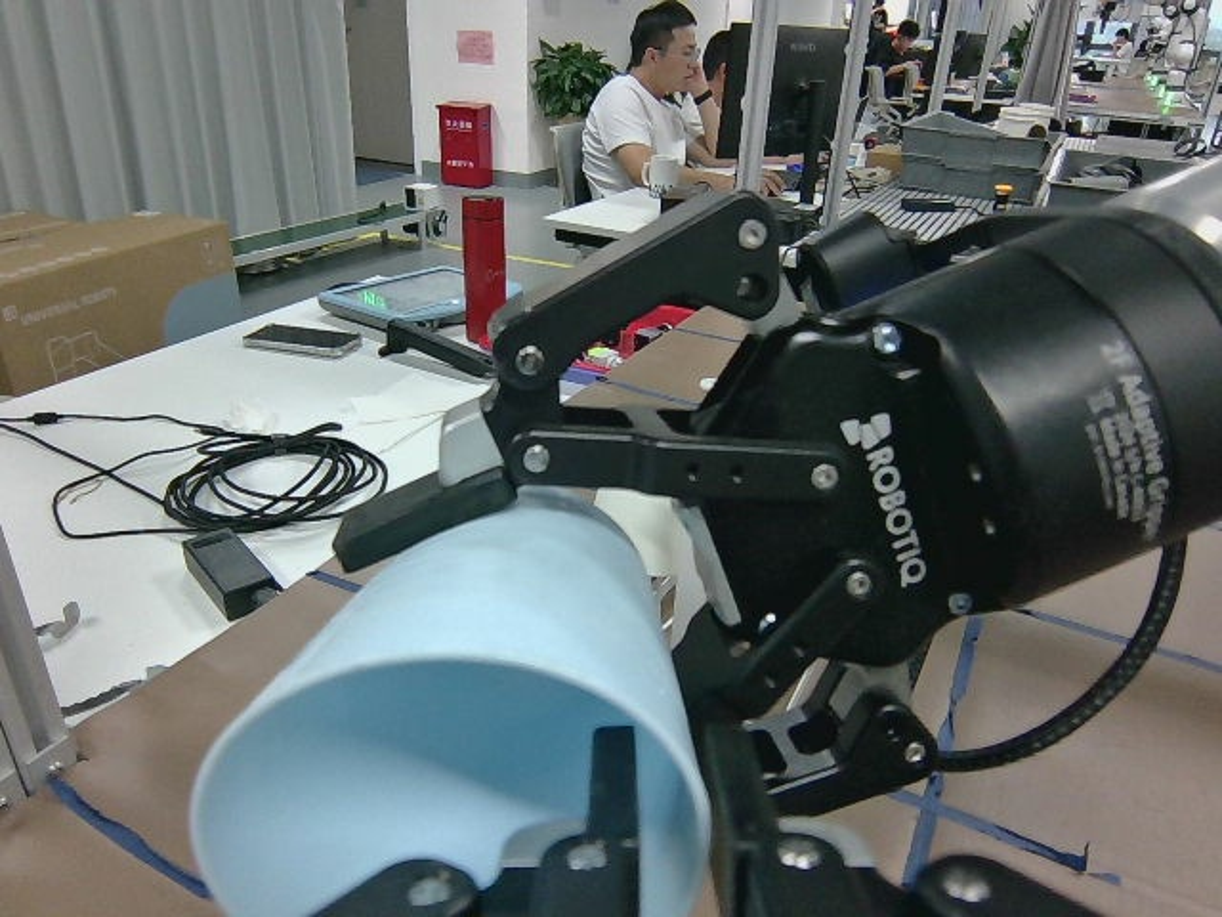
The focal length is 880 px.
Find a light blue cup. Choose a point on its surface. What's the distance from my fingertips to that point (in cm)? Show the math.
Where the fingertips would meet: pixel (684, 779), depth ~ 16.0 cm
Light blue cup: pixel (426, 730), depth ~ 19.2 cm
Forward = object depth - fingertip depth = 19.2 - 16.0 = 3.2 cm
Right of the fingertips ~ -5.4 cm
Down from the fingertips ~ 0.1 cm
Distance = sqrt(forward**2 + right**2 + down**2) = sqrt(3.2**2 + (-5.4)**2 + 0.1**2) = 6.3 cm
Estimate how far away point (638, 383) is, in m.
1.068
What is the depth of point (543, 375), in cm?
16.6
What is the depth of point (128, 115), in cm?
332.5
